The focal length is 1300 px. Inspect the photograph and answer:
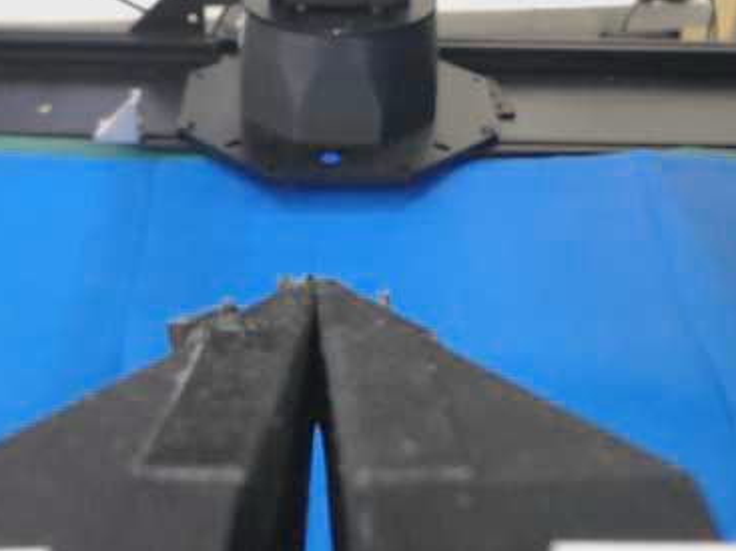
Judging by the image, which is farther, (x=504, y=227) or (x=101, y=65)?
(x=101, y=65)

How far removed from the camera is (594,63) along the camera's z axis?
971 mm

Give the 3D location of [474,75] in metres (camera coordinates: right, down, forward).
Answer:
(0.074, -0.141, 0.915)

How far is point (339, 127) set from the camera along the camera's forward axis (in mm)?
799

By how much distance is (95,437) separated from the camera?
0.088 meters

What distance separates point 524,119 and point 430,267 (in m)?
0.214

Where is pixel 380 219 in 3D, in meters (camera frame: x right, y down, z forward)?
(0.007, -0.033, 0.769)

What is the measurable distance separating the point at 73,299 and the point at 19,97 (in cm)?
27.3

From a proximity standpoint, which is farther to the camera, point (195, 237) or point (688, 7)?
point (688, 7)

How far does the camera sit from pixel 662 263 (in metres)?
0.738

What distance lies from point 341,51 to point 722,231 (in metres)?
0.247

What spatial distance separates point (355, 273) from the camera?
71.7cm

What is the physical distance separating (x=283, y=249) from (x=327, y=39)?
131 millimetres

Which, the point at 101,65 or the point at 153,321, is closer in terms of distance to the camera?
the point at 153,321

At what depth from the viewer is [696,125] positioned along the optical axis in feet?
2.946

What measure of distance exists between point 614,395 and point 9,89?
0.507 m

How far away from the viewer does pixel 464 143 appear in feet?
2.703

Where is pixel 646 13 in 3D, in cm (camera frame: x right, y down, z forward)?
(24.4, -23.0, 114.5)

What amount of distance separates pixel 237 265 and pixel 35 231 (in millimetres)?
122

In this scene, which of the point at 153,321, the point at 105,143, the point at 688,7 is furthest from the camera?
the point at 688,7

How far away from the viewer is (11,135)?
0.846 meters

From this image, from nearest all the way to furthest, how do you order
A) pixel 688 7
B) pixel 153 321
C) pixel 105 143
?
pixel 153 321, pixel 105 143, pixel 688 7

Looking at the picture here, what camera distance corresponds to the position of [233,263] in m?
0.723
